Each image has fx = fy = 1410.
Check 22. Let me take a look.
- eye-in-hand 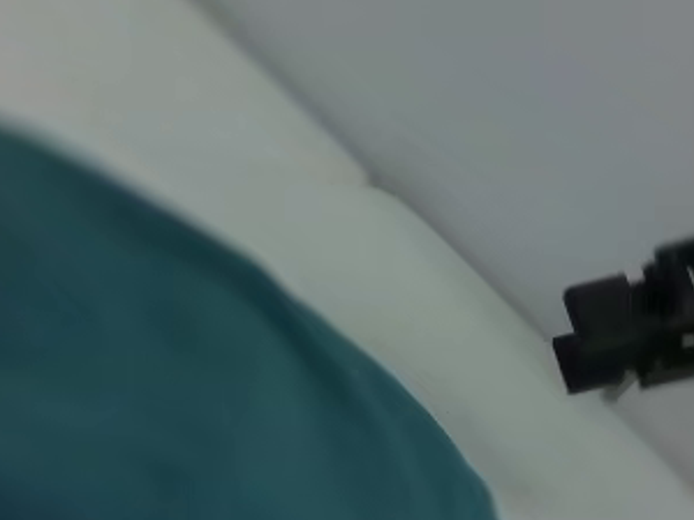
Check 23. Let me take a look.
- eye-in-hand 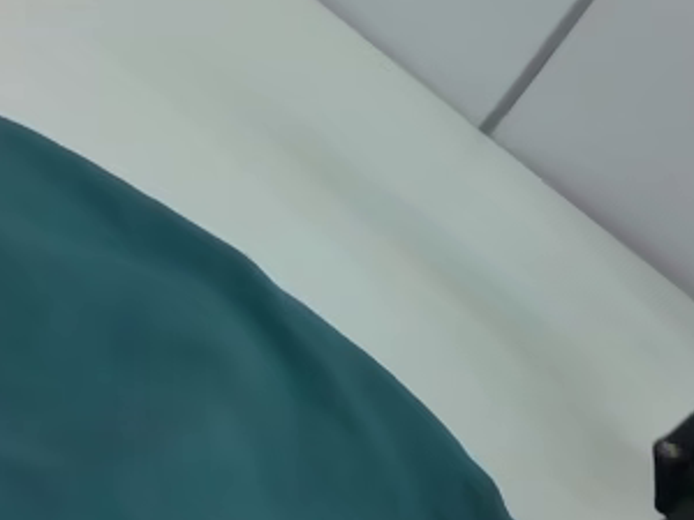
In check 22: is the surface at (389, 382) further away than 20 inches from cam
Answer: no
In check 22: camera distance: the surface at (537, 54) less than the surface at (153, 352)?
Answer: no
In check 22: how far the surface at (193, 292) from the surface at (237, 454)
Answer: A straight line from the surface at (193, 292) to the surface at (237, 454) would be 3 inches long.
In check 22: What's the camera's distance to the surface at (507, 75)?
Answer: The estimated depth of the surface at (507, 75) from the camera is 31 inches.
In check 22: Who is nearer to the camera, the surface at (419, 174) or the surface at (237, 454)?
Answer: Between the surface at (419, 174) and the surface at (237, 454), the lens is nearest to the surface at (237, 454).
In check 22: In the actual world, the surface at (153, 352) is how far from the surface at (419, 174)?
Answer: Going straight from the surface at (153, 352) to the surface at (419, 174) covers 20 inches.
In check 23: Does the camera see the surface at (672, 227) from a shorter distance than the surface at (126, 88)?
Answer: no
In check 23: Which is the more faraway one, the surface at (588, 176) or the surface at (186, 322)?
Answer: In terms of distance to the camera, between the surface at (588, 176) and the surface at (186, 322) the larger belongs to the surface at (588, 176).
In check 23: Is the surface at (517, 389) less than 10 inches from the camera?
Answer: no
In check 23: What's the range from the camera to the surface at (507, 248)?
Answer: Measured from the camera, the surface at (507, 248) is 28 inches away.
